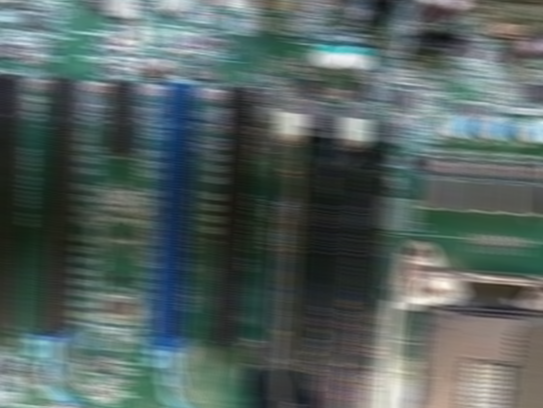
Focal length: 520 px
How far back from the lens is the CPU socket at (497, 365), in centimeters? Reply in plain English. The CPU socket at (497, 365) sits 19.0 centimetres from the camera.
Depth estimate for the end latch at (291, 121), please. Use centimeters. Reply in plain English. The end latch at (291, 121) has a depth from the camera of 17.1 centimetres.
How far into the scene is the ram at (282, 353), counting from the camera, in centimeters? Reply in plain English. Seen from the camera, the ram at (282, 353) lies at a depth of 18.3 centimetres.
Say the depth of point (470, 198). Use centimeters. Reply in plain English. In this image, the depth of point (470, 198) is roughly 18.5 centimetres.
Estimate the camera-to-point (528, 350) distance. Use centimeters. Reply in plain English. Point (528, 350) lies at roughly 19.0 centimetres from the camera.
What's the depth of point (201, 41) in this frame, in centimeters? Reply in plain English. The camera is separated from point (201, 41) by 18.8 centimetres.
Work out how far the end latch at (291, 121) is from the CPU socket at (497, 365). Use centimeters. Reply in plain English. A straight line from the end latch at (291, 121) to the CPU socket at (497, 365) would be 11.5 centimetres long.
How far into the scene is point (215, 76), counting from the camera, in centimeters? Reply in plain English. The range from the camera to point (215, 76) is 18.8 centimetres.
